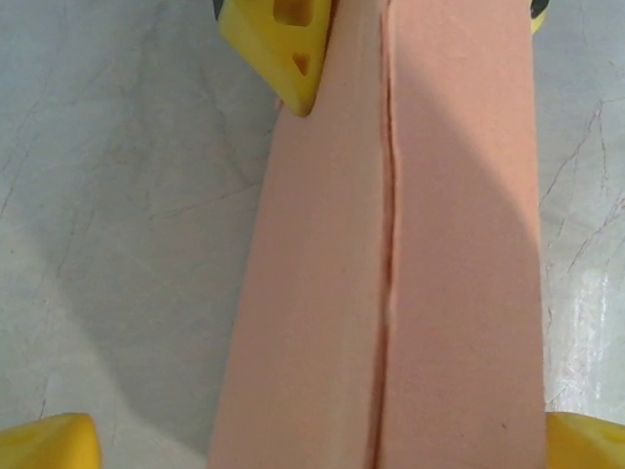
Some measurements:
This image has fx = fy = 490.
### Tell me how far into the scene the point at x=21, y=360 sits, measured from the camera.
Estimated at 17.4 centimeters.

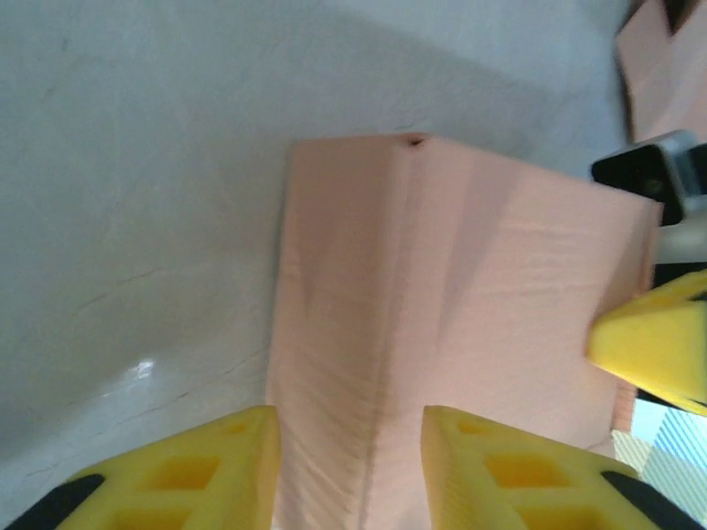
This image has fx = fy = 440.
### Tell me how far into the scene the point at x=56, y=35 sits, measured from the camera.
Estimated at 7.0 centimeters.

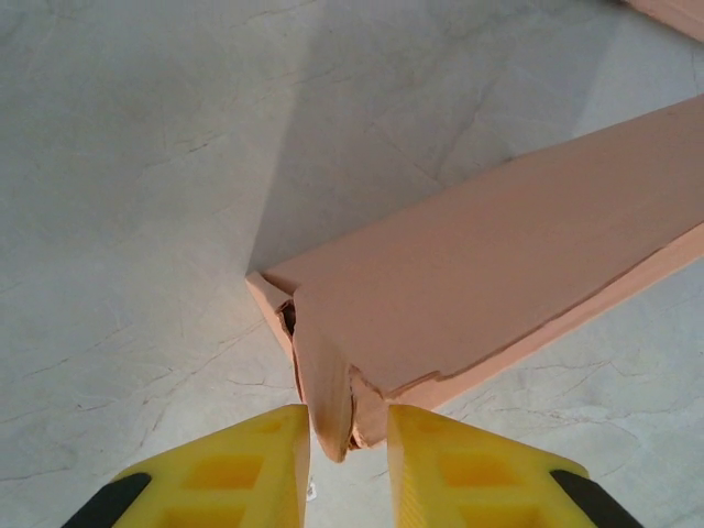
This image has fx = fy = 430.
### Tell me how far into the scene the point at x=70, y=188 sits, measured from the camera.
Estimated at 17.0 centimeters.

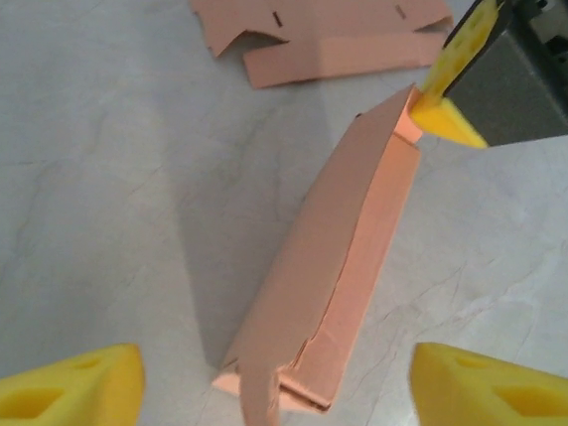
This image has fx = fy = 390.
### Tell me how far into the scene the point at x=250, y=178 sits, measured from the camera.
Estimated at 30.7 centimeters.

